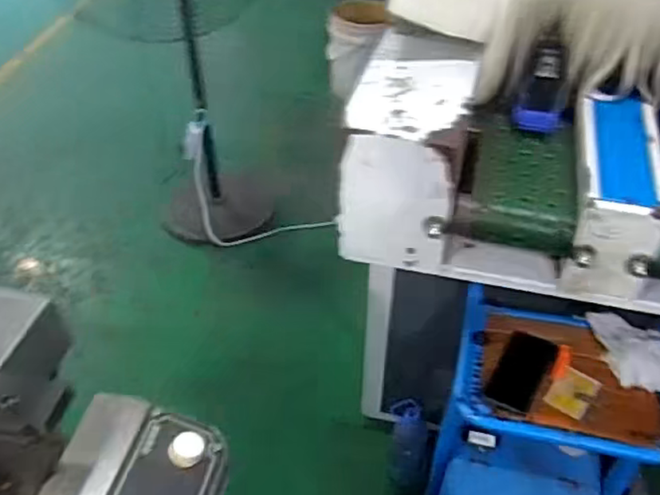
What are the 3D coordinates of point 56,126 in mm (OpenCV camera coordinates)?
(-984, -432, 2402)

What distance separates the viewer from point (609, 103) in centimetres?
90.6

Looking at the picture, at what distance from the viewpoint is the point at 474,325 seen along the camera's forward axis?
1.104 meters

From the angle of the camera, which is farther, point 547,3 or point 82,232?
point 82,232

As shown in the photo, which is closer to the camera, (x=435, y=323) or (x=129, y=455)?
(x=129, y=455)

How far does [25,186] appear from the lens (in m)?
2.400

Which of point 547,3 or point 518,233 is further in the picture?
point 547,3

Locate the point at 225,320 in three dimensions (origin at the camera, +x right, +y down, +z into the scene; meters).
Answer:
(-0.316, 0.228, 1.948)

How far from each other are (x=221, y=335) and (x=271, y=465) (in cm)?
41.9

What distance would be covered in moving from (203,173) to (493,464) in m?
1.327

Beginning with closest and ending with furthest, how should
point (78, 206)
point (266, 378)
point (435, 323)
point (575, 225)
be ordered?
point (575, 225) → point (435, 323) → point (266, 378) → point (78, 206)

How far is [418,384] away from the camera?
4.753 ft

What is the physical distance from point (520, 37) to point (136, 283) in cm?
147.5

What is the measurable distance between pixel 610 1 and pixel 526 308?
0.535 m

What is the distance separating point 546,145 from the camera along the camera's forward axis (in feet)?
3.132

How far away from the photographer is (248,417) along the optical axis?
5.849ft

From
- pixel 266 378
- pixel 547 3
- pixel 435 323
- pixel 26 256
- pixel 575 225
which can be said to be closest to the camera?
pixel 575 225

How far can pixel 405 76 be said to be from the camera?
870 mm

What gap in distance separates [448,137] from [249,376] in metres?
1.243

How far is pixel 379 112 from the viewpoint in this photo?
0.795 m

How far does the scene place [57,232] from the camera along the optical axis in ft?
7.396

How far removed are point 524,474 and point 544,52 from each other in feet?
2.863

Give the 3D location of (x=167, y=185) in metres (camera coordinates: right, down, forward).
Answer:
(-0.557, -0.211, 2.259)
